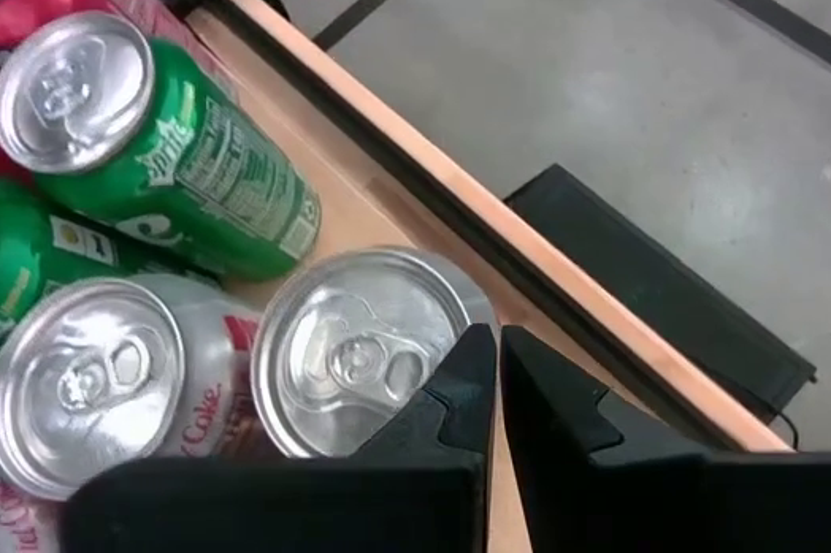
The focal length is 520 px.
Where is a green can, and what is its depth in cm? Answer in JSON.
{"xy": [116, 119], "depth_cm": 14.8}
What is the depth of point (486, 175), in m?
1.364
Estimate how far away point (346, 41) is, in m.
1.555
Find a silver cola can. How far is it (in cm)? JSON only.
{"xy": [370, 316], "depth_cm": 12.0}
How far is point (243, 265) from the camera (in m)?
0.224
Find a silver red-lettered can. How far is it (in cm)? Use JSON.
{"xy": [3, 522], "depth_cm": 12.8}
